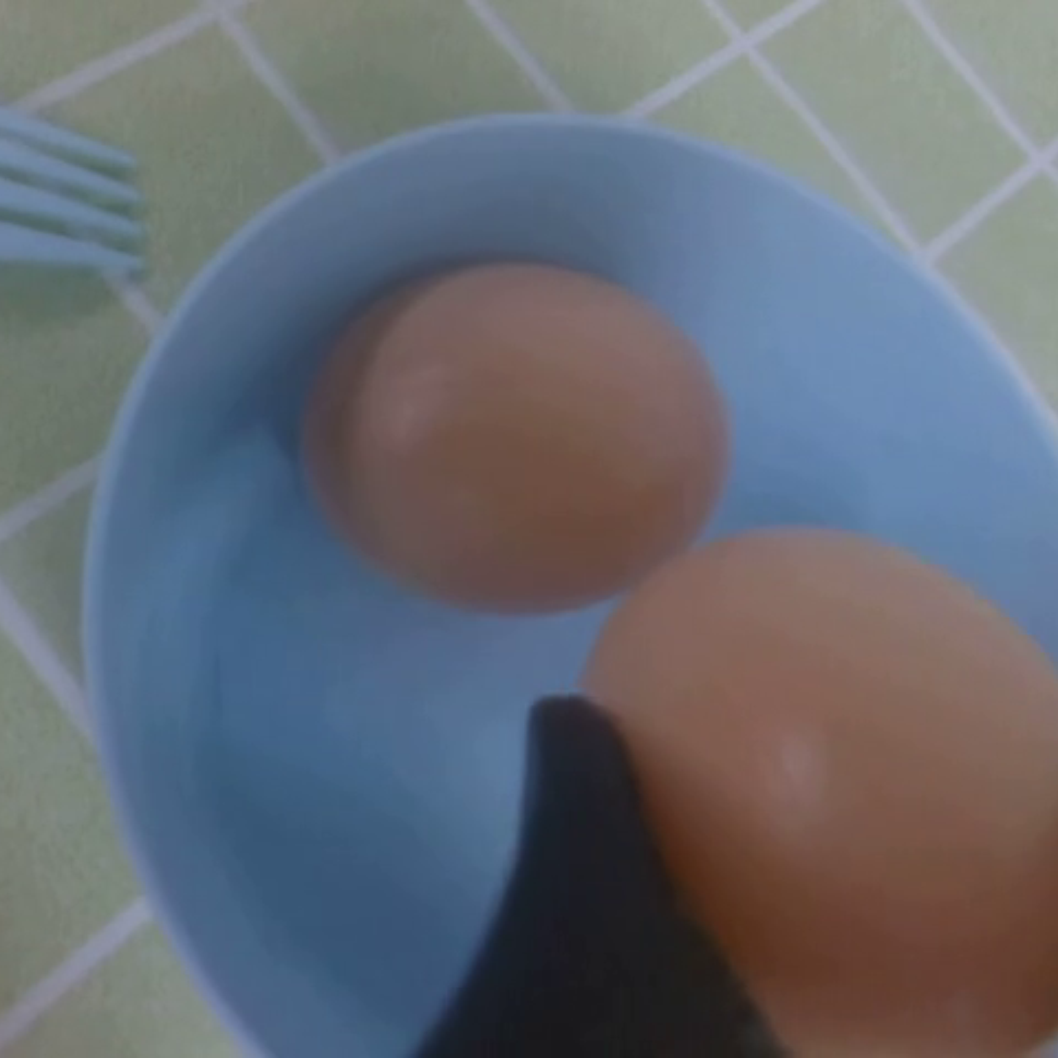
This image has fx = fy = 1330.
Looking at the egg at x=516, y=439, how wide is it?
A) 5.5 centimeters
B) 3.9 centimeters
A

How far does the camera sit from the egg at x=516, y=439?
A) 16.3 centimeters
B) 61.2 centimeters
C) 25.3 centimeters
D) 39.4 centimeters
A

